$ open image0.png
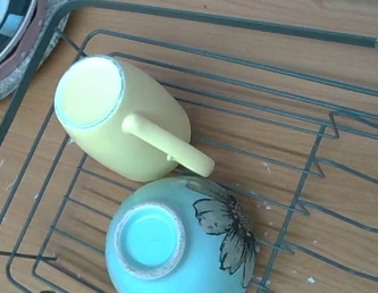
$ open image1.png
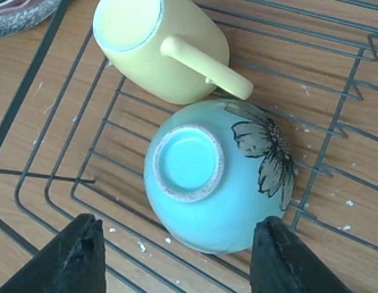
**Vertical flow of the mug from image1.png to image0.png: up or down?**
Down.

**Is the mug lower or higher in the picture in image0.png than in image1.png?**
Lower.

